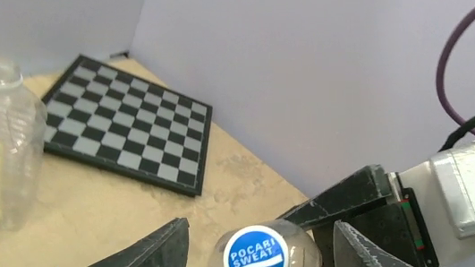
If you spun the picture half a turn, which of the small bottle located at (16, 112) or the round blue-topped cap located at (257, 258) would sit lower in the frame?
the small bottle

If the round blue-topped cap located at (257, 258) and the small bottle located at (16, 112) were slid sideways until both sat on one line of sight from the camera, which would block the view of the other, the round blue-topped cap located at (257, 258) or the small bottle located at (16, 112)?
the round blue-topped cap

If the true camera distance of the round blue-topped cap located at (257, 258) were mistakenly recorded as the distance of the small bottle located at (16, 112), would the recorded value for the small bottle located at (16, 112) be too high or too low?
too low

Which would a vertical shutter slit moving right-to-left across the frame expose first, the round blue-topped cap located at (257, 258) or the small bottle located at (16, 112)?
the round blue-topped cap

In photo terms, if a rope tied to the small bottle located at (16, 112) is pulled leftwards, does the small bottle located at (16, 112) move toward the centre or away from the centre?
away from the centre

